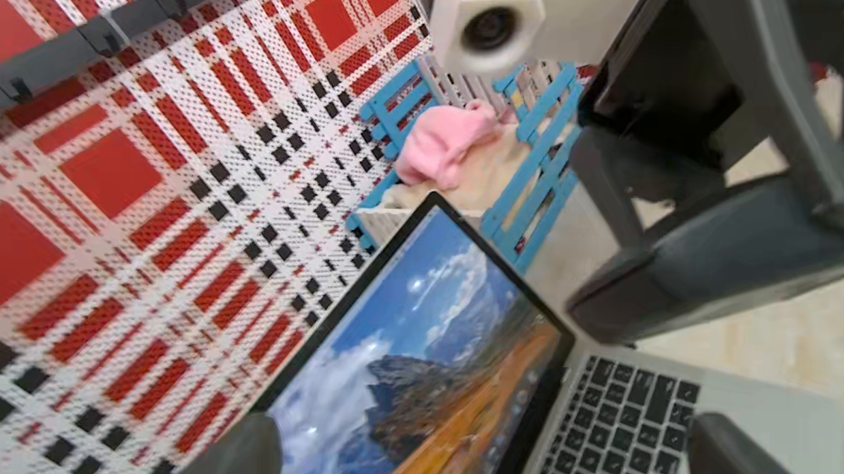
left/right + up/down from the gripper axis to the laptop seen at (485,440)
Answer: right by 0.8 cm, down by 26.6 cm
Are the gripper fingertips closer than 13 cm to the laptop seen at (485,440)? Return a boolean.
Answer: false
